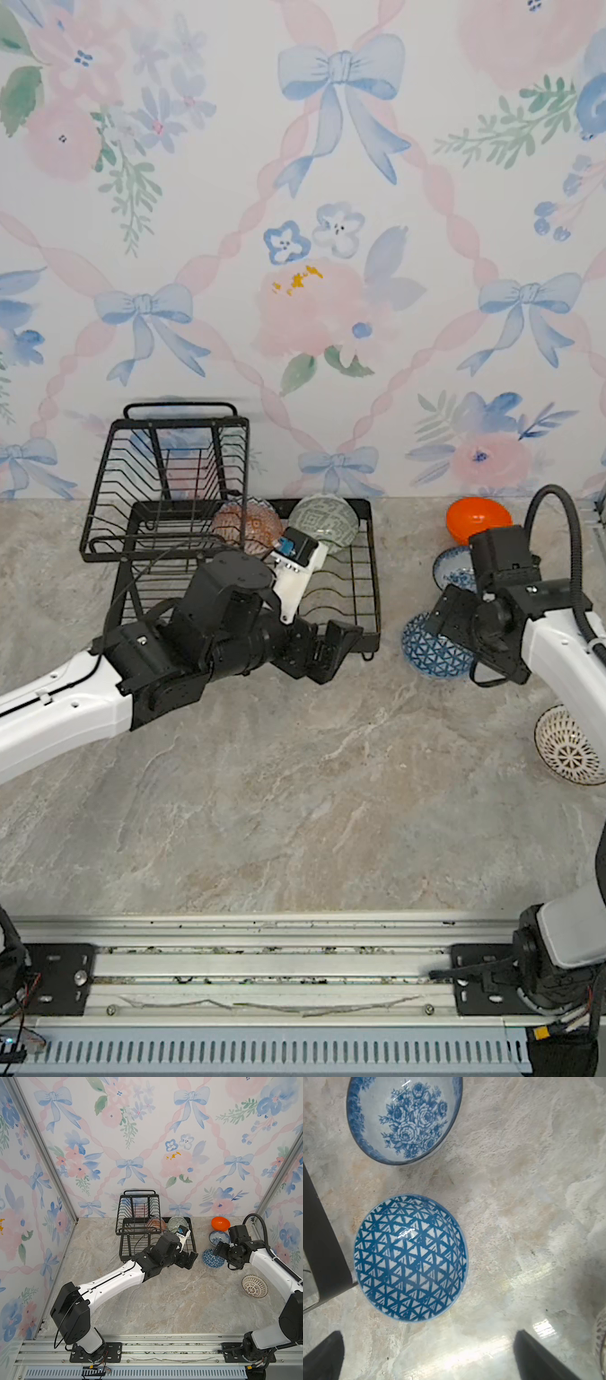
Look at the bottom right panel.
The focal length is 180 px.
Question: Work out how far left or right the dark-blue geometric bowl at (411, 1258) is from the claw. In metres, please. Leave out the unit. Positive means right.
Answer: -0.020

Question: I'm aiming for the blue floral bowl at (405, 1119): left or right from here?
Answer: left

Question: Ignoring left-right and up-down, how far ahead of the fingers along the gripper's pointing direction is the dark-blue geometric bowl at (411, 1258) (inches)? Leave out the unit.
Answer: 5.1

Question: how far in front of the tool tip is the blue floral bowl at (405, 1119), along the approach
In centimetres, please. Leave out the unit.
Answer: 19.7

